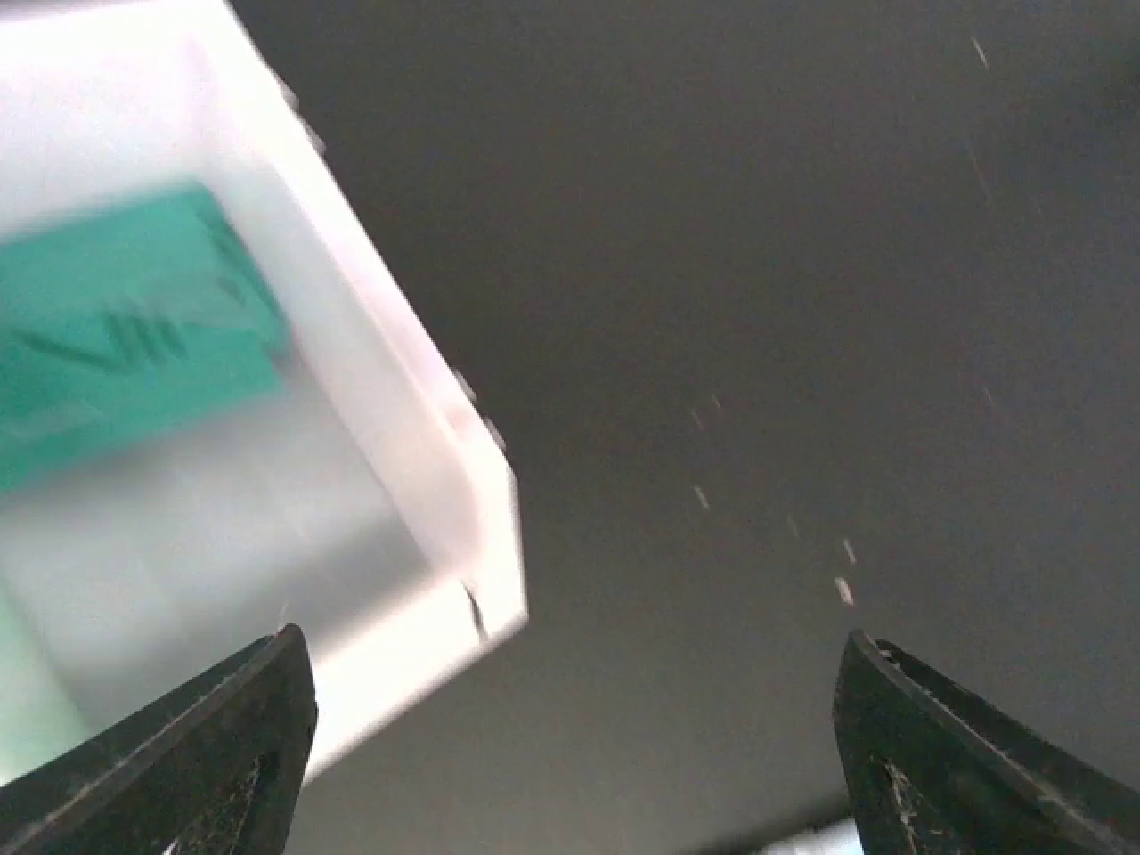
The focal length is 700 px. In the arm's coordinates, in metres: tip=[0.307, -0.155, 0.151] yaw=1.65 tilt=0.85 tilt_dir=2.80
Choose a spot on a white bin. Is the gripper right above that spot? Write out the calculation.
White bin: at (428, 428)
Spot straight below the gripper: (413, 663)
Gap right in the picture ≈ -0.008 m (measured in the arm's xy plane; from this camera angle, the point appears right of the landing spot)
Gap up in the picture ≈ 0.056 m
Picture right, in the arm's axes = (cos(yaw), sin(yaw)) = (cos(1.65), sin(1.65)) = (-0.079, 0.997)
Picture up, in the arm's axes = (-sin(yaw), cos(yaw)) = (-0.997, -0.079)
Move = gap right × picture right + gap up × picture up = -0.008 × (-0.079, 0.997) + 0.056 × (-0.997, -0.079) = (-0.055, -0.012) m
New position = tip + move = (0.307, -0.155) + (-0.055, -0.012) = (0.252, -0.167) m
Length of the move = √((-0.055)² + (-0.012)²) = 0.056 m
Lined up (within 0.02 m)? 0.056 ≥ 0.02, so no
